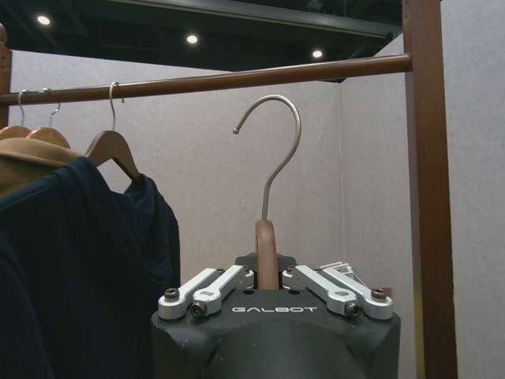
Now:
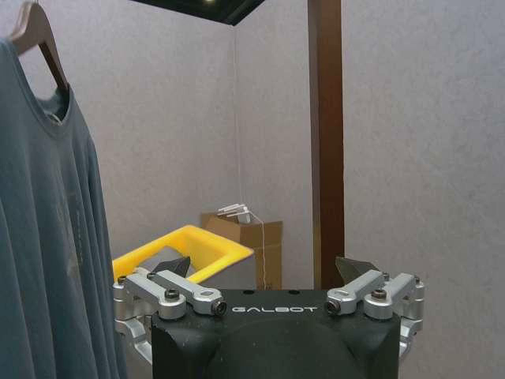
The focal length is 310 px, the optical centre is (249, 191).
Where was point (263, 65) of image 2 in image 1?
[369, 120]
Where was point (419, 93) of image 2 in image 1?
out of view
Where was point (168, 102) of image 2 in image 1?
[273, 159]
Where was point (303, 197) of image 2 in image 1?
[416, 264]
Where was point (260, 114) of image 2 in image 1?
[366, 169]
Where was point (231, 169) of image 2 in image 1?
[335, 224]
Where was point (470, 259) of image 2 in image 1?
out of view
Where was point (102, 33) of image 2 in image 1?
[220, 103]
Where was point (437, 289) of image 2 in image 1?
out of view
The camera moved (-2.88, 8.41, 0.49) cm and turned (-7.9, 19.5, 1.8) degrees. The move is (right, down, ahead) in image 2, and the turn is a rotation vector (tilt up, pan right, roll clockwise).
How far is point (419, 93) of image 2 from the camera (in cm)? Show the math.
Match in image 1: out of view, so can't triangulate
Estimated depth ≈ 117.9 cm
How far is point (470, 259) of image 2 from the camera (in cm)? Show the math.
Match in image 1: out of view, so can't triangulate
Estimated depth ≈ 106.3 cm
